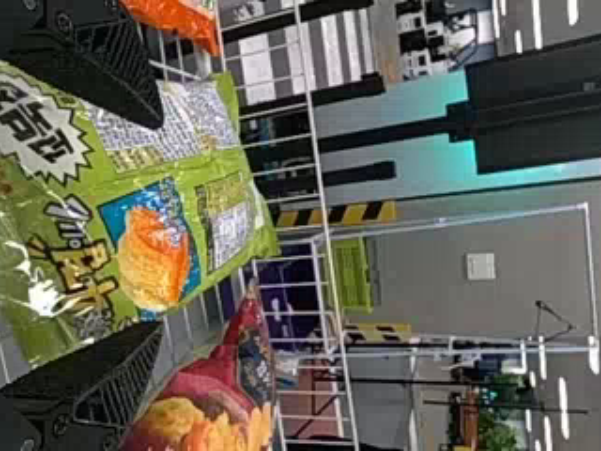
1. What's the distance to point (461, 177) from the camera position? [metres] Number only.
1.88
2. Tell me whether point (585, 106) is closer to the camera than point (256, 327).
no
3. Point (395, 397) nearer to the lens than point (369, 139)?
no
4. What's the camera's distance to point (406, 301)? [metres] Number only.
2.05
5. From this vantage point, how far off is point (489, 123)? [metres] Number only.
1.10
